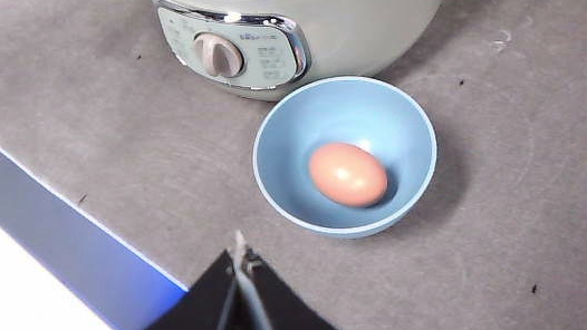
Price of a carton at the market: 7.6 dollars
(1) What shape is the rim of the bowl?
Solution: The rim of the bowl is round.
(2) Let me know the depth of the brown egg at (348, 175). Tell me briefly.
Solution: Roughly 346 mm.
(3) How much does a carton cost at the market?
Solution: A carton costs 7.6 dollars at the market.
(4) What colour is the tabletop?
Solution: Brownish grey.
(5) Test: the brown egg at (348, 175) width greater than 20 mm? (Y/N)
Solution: Y.
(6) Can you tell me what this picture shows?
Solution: A brown egg sits in a light blue bowl on a grey surface, next to a pale kitchen appliance with a control knob, with the tip of a dark gripper at the bottom edge.
